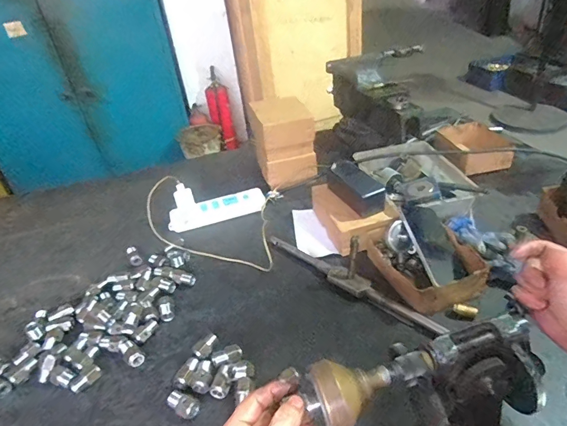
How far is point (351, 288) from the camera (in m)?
0.639
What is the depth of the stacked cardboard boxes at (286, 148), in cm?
93.0
